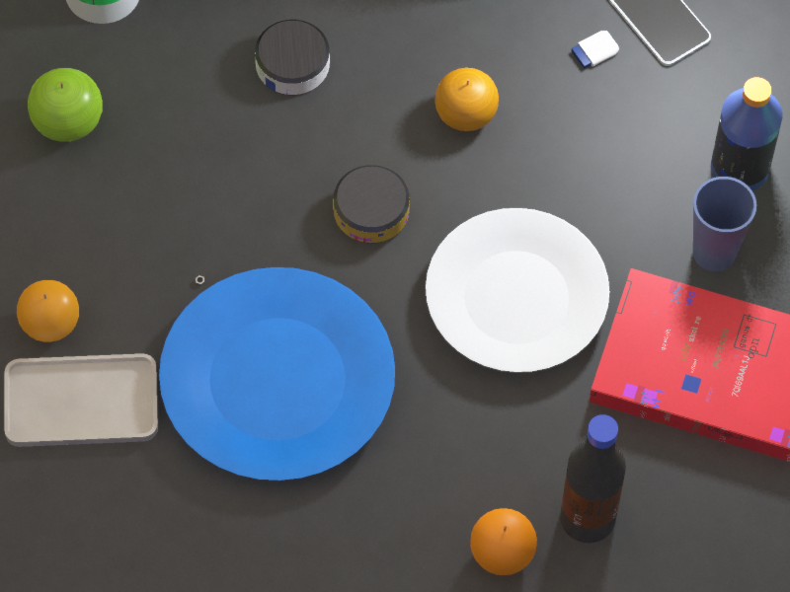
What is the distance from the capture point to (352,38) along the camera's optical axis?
12.022ft

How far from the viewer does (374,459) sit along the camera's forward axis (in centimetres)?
342.6

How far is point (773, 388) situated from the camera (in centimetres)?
343.5

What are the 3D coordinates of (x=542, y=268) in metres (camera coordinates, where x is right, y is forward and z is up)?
(0.164, 3.528, 0.030)

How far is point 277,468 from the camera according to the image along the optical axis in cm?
340.2

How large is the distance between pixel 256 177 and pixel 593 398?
46.6cm

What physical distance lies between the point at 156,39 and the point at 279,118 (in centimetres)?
17.8

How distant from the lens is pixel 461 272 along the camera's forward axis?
352.1 cm

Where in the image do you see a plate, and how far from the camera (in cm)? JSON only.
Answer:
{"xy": [517, 289], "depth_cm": 351.6}

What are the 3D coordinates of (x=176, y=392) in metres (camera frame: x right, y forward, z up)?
(-0.237, 3.441, -0.104)

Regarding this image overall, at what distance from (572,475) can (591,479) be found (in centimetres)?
2.5

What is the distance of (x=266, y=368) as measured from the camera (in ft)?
11.381

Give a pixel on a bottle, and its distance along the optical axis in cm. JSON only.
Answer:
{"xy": [748, 134], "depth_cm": 346.9}

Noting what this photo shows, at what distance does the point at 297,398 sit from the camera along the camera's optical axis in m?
3.453

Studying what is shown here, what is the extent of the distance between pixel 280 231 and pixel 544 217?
11.62 inches

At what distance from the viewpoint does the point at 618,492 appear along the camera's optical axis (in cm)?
329.5
